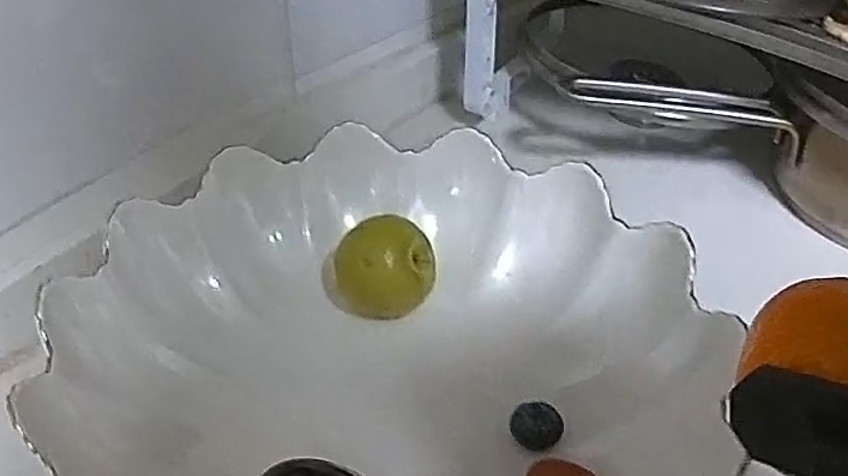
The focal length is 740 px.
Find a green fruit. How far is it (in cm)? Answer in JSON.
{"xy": [385, 261], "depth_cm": 33.6}
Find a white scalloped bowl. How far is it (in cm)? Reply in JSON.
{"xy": [205, 359], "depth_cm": 33.8}
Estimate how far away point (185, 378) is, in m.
0.329
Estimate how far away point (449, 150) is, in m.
0.367
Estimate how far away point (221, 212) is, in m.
0.358
